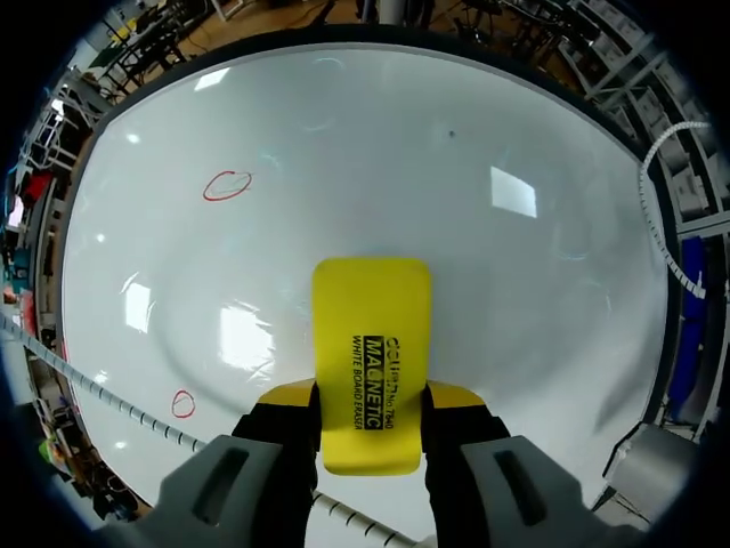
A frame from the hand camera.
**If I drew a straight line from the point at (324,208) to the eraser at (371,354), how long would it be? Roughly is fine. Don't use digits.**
Eighty-one millimetres.

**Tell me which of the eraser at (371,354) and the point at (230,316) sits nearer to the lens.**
The eraser at (371,354).

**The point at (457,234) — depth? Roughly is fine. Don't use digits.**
One hundred twenty-five millimetres.

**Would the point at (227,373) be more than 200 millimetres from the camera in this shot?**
No.

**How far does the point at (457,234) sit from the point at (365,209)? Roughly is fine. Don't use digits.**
Fifty-two millimetres.

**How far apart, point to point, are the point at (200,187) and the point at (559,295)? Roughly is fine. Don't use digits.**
Two hundred fifty-five millimetres.

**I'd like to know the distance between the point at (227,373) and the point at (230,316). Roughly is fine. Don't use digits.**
Thirty-six millimetres.

